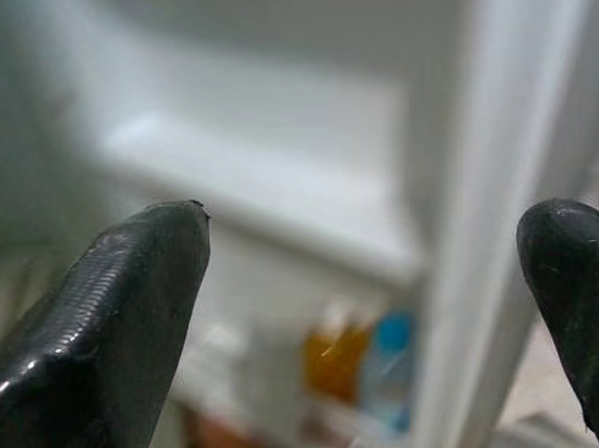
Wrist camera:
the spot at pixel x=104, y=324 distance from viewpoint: 2.5 inches
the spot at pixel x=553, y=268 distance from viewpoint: 3.4 inches
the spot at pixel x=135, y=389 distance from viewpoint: 2.9 inches
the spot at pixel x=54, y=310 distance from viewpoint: 2.5 inches
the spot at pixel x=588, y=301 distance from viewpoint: 3.0 inches
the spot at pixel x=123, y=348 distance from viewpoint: 2.7 inches
